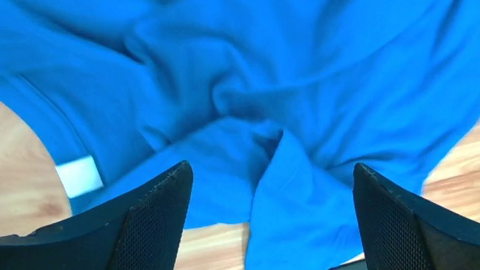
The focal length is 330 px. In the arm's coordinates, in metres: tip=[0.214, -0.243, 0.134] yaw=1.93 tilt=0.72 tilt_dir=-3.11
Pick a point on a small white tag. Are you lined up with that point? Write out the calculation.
Small white tag: pixel (79, 175)
Spot straight below the gripper: (235, 129)
Error right in the image ≈ -0.114 m
Error up in the image ≈ -0.031 m
Image right, in the arm's axes = (cos(yaw), sin(yaw)) = (cos(1.93), sin(1.93)) = (-0.352, 0.936)
Image up, in the arm's axes = (-sin(yaw), cos(yaw)) = (-0.936, -0.352)
Move = error right × image right + error up × image up = -0.114 × (-0.352, 0.936) + (-0.031) × (-0.936, -0.352) = (0.069, -0.096) m
Goal = tip + move = (0.214, -0.243) + (0.069, -0.096) = (0.283, -0.339) m
Length of the move = √(0.069² + (-0.096)²) = 0.118 m
Lined up (within 0.02 m)? 0.118 ≥ 0.02, so no
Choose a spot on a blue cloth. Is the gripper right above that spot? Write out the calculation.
Blue cloth: pixel (339, 46)
Spot straight below the gripper: (235, 129)
Error right in the image ≈ 0.087 m
Error up in the image ≈ 0.064 m
Image right, in the arm's axes = (cos(yaw), sin(yaw)) = (cos(1.93), sin(1.93)) = (-0.352, 0.936)
Image up, in the arm's axes = (-sin(yaw), cos(yaw)) = (-0.936, -0.352)
Move = error right × image right + error up × image up = 0.087 × (-0.352, 0.936) + 0.064 × (-0.936, -0.352) = (-0.091, 0.059) m
Goal = tip + move = (0.214, -0.243) + (-0.091, 0.059) = (0.123, -0.184) m
Length of the move = √((-0.091)² + 0.059²) = 0.108 m
Lined up (within 0.02 m)? 0.108 ≥ 0.02, so no
